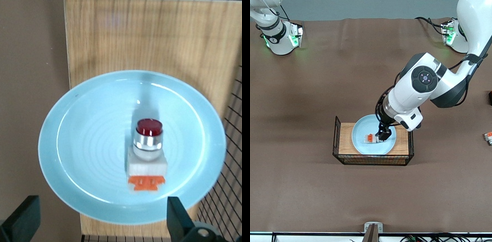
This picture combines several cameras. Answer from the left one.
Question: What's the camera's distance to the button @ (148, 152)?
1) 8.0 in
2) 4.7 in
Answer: 1) 8.0 in

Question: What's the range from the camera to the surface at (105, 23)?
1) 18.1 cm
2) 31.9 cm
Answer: 1) 18.1 cm

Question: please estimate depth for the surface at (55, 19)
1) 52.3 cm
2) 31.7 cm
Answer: 2) 31.7 cm

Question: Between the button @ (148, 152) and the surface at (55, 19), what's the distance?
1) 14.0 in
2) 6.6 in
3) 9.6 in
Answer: 3) 9.6 in

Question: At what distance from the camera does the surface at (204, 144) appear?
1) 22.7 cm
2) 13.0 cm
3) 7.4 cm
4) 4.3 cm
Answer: 1) 22.7 cm

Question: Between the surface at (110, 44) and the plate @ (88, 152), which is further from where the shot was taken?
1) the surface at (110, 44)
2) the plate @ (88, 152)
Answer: 2) the plate @ (88, 152)

